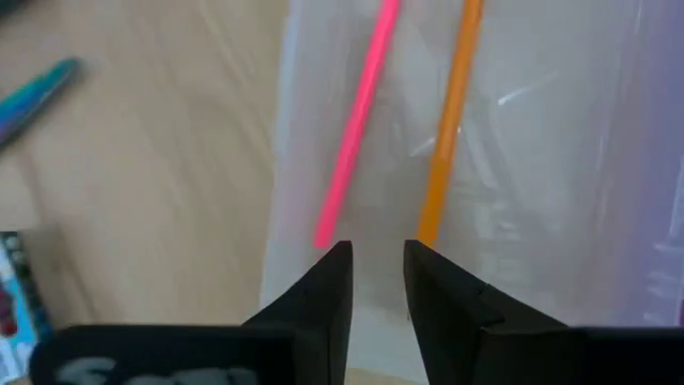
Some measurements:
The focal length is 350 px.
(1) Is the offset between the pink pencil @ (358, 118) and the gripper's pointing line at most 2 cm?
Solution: no
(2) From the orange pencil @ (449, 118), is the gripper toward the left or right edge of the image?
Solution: left
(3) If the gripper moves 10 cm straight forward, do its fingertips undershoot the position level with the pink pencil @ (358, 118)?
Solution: no
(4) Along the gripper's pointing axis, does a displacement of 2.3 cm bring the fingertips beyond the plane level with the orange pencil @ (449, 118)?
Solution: no
